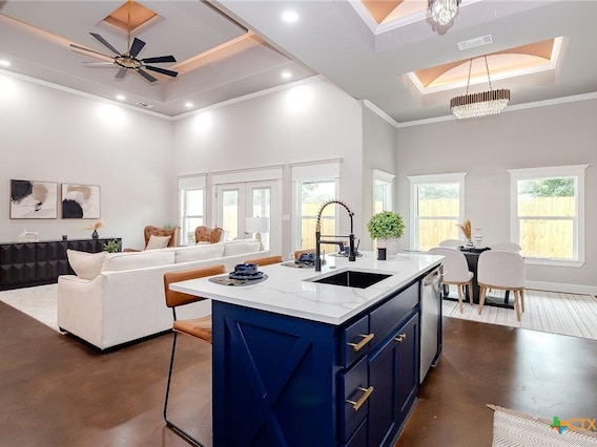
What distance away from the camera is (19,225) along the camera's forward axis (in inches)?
246

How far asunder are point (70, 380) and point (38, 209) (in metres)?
5.18

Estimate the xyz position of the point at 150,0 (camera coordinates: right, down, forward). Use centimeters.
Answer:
(-198, -300, 441)

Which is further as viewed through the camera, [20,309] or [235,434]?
[20,309]

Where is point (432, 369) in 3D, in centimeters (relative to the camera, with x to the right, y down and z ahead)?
(119, 130, 288)

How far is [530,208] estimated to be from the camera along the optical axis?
5.95m

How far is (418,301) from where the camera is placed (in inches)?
89.9

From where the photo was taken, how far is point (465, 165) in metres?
6.49

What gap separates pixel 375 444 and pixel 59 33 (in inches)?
273

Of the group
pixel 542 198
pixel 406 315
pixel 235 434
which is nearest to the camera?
pixel 235 434

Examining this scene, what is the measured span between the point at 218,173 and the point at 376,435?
6843 millimetres

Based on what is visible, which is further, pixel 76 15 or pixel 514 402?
pixel 76 15

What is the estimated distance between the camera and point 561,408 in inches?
89.9

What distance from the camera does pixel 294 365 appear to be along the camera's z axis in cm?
136

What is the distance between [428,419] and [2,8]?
705 centimetres

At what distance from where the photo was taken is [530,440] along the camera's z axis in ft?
6.45

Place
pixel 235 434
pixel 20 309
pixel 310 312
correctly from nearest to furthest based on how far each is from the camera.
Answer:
pixel 310 312, pixel 235 434, pixel 20 309

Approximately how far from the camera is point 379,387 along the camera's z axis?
165cm

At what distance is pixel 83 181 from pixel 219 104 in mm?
3405

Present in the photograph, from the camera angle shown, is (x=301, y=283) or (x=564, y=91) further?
(x=564, y=91)

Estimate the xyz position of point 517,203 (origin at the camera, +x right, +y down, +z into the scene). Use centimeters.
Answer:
(409, -38, 604)

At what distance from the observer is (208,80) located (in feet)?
22.0

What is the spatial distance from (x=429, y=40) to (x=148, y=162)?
6980mm
